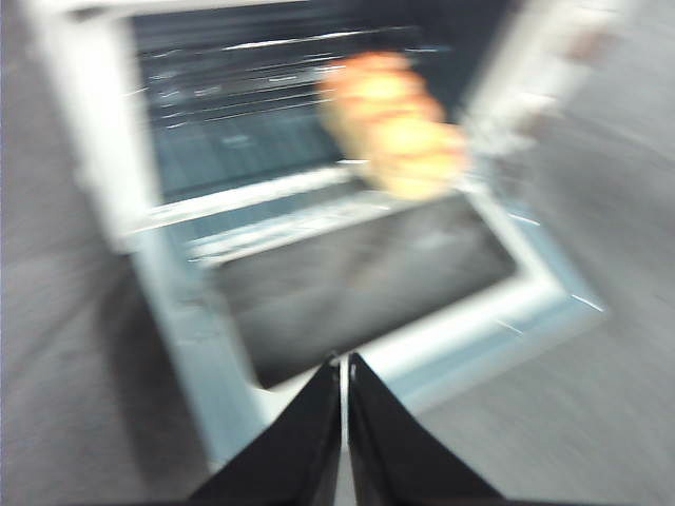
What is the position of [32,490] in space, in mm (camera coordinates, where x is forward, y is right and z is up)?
(250, -164, -124)

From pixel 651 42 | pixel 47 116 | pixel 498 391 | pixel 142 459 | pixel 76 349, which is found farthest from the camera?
pixel 651 42

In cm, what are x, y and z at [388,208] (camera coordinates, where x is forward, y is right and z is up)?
(41.2, 3.7, 3.9)

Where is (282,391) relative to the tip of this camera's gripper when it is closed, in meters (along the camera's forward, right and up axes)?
(0.142, -0.036, -0.052)

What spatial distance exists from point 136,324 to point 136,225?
2.62 inches

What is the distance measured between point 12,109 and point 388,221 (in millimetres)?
308

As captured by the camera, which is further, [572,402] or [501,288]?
[501,288]

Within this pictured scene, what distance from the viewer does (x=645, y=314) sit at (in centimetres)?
42.2

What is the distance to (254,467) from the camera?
7.2 cm

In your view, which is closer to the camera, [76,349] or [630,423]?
[76,349]

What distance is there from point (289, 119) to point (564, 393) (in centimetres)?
30.9

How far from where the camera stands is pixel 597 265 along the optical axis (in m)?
0.44

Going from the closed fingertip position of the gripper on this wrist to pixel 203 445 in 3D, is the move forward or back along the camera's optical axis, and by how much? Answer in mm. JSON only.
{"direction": "forward", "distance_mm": 150}

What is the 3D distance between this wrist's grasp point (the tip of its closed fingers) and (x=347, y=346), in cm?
20.7

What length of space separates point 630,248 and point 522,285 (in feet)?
0.46

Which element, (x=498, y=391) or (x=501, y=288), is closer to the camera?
(x=498, y=391)

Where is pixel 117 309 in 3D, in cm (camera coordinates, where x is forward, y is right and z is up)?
(31.1, -14.7, -3.6)

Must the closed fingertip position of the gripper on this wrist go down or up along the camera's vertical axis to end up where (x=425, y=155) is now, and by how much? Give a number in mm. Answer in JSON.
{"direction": "up", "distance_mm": 88}

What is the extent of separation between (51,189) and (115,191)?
0.12m

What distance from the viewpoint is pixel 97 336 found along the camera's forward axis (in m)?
0.30

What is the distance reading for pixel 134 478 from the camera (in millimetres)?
265

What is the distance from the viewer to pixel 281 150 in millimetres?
395

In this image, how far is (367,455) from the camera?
0.08m

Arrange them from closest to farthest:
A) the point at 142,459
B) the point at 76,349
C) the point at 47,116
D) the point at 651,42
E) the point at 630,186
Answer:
1. the point at 142,459
2. the point at 76,349
3. the point at 47,116
4. the point at 630,186
5. the point at 651,42

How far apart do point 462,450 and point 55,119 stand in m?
0.39

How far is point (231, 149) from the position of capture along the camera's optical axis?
38.2cm

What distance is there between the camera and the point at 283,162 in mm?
391
